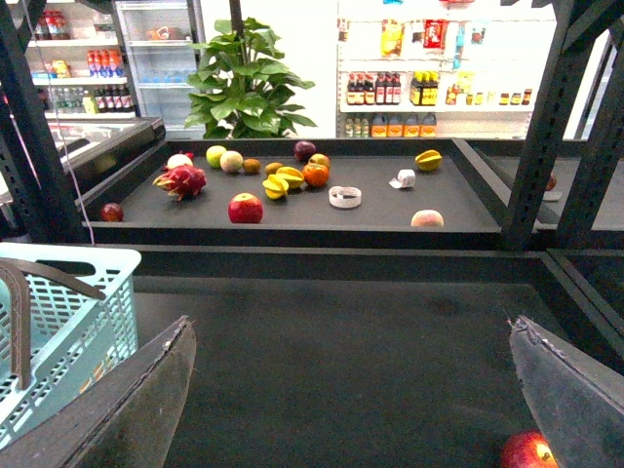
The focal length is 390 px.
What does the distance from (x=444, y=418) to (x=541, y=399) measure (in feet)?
1.793

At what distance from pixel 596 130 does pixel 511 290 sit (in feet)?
1.139

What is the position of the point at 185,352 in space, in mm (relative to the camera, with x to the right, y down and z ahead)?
(-31, 27, 93)

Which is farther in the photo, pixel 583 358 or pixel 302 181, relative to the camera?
pixel 302 181

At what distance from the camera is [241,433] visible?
55.2 cm

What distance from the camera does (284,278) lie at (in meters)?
0.849

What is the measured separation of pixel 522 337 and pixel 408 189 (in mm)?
1184

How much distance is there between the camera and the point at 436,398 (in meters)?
0.593

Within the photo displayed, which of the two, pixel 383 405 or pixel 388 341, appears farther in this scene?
pixel 388 341

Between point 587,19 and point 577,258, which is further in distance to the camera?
point 577,258

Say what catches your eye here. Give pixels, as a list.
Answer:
- basket [68, 312]
- red apple [526, 451]

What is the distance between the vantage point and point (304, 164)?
1453 millimetres

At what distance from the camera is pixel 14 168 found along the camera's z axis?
78.5cm

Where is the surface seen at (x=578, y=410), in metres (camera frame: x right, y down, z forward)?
(0.052, 0.034, 0.076)

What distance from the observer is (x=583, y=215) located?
80.4cm

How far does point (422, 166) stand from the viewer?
136.2 centimetres

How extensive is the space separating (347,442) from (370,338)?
0.654 ft

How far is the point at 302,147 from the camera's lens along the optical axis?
1452 mm
